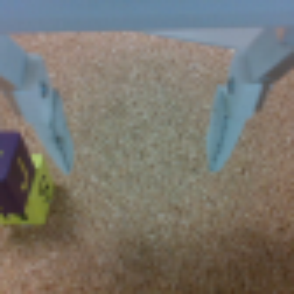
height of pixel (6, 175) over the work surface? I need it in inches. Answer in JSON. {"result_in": 3}
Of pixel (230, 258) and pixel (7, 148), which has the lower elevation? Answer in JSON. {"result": "pixel (230, 258)"}
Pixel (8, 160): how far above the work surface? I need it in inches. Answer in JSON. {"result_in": 3}
